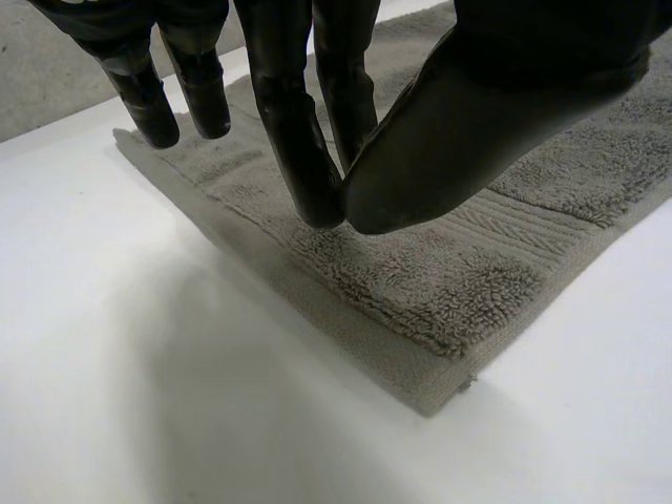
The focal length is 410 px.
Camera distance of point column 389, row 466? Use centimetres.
11.0 cm
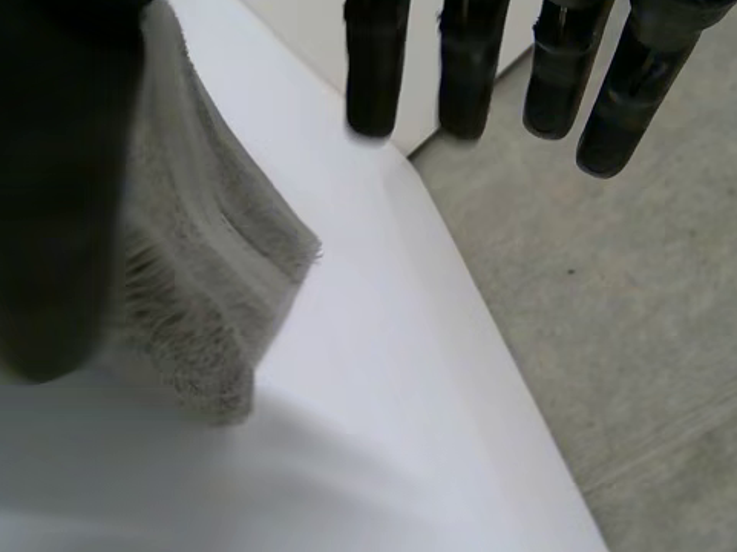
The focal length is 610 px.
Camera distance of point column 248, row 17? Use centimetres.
67.8 cm
